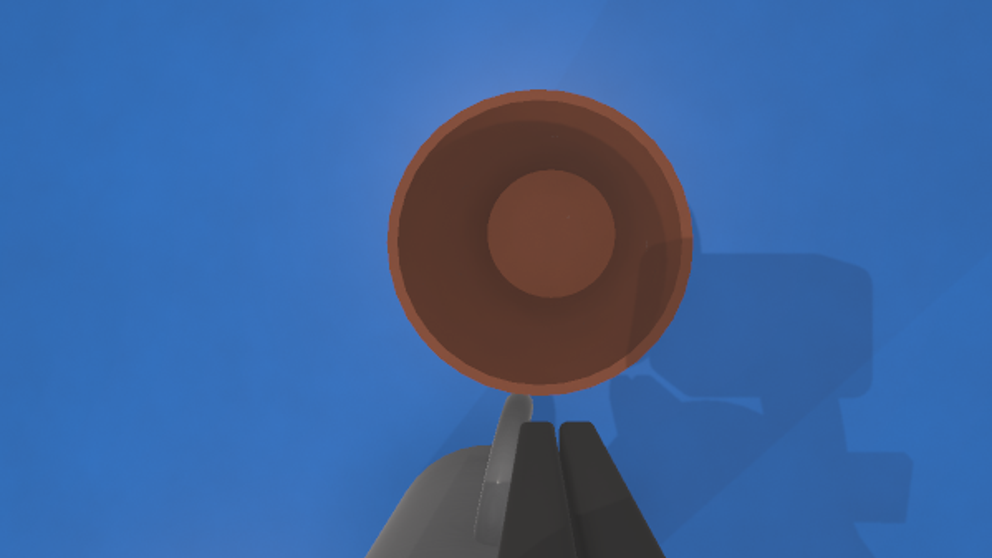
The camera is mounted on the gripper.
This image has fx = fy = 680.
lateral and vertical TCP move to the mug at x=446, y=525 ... 2.7 centimetres to the left / 8.1 centimetres down.
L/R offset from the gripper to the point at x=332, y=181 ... 8.2 centimetres to the left.
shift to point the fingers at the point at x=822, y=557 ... 12.0 centimetres to the right / 13.8 centimetres down.
